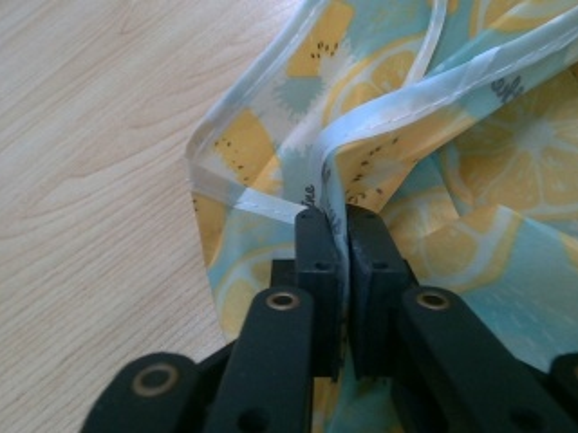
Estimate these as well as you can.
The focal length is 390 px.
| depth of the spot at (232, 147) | 136 millimeters |
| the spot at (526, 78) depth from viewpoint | 98 millimeters |
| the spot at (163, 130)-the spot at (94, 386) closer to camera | The spot at (94, 386) |
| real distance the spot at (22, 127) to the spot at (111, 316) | 102 millimeters |
